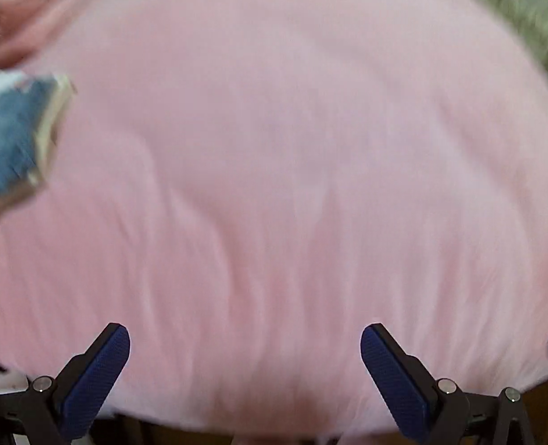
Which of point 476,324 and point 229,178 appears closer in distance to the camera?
point 476,324

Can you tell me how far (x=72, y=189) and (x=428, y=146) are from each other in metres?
0.458

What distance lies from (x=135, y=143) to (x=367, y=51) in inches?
13.20

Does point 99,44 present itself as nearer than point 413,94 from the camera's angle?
No

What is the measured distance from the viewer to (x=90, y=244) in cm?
29.5

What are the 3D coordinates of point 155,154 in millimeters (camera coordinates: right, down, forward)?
(-143, -87, 316)

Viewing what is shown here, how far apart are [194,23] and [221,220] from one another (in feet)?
1.371

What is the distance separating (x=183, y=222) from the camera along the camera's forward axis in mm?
272

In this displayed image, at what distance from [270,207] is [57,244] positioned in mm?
307

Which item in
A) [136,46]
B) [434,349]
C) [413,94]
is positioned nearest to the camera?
[434,349]

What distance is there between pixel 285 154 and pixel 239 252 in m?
0.107

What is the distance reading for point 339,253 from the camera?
0.756ft

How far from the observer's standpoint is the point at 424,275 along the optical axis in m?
0.211

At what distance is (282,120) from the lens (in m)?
0.289

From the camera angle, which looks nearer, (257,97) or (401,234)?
(401,234)

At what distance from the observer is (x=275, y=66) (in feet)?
1.069

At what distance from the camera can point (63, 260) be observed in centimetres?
29.5

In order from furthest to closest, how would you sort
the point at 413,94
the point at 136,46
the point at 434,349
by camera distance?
the point at 136,46 → the point at 413,94 → the point at 434,349

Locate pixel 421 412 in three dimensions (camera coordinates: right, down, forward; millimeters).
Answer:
(45, 52, 58)

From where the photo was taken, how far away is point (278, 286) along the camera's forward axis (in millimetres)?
231

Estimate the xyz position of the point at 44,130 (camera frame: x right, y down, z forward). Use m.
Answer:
(-0.398, -0.180, 0.351)

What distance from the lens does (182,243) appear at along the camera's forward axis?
26.3 cm

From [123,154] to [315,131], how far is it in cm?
25.0
